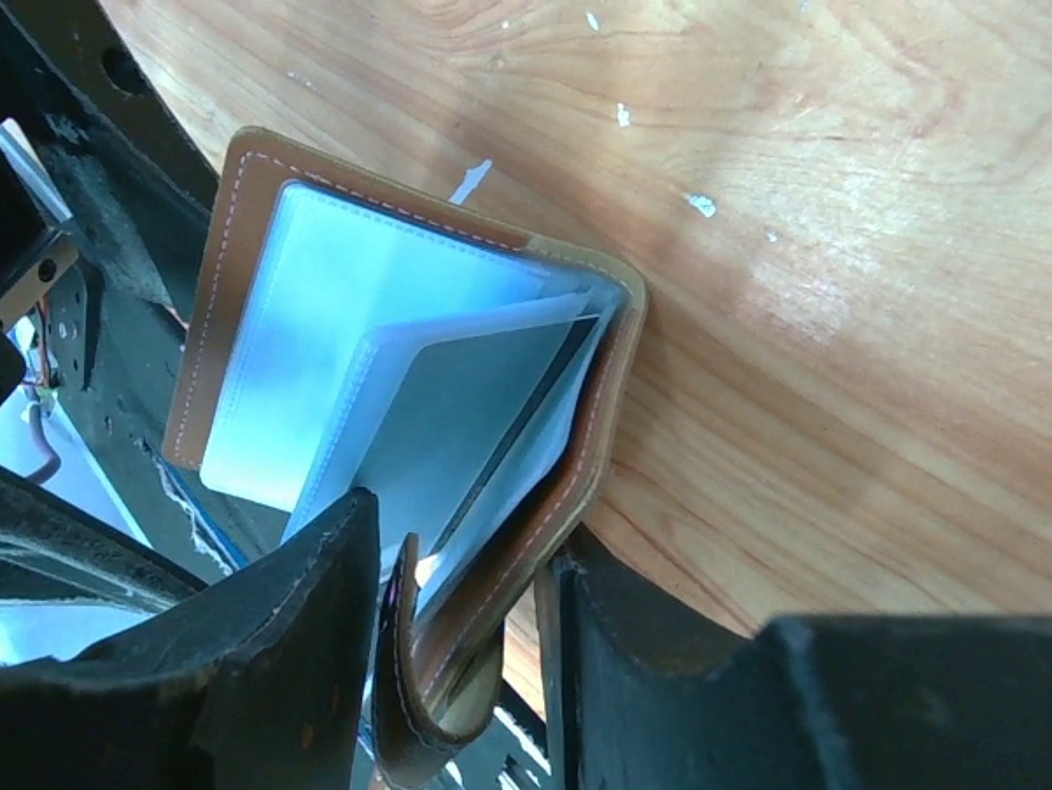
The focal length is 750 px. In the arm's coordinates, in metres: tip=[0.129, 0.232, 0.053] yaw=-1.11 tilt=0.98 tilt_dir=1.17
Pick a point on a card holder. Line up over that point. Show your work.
Card holder: pixel (412, 345)
Where the gripper would land: (454, 506)
Offset right in the image ≈ 0.007 m (measured parallel to the ground, though from here the point appears left of the landing spot)
Offset up in the image ≈ 0.034 m
Image right, in the arm's axes = (cos(yaw), sin(yaw)) = (cos(-1.11), sin(-1.11)) = (0.445, -0.896)
Image up, in the arm's axes = (-sin(yaw), cos(yaw)) = (0.896, 0.445)
Move = offset right × image right + offset up × image up = 0.007 × (0.445, -0.896) + 0.034 × (0.896, 0.445) = (0.034, 0.009) m
Goal = tip + move = (0.129, 0.232) + (0.034, 0.009) = (0.163, 0.241) m
Distance to move = √(0.034² + 0.009²) = 0.035 m
Lined up before moving (within 0.02 m)? 0.035 ≥ 0.02, so no
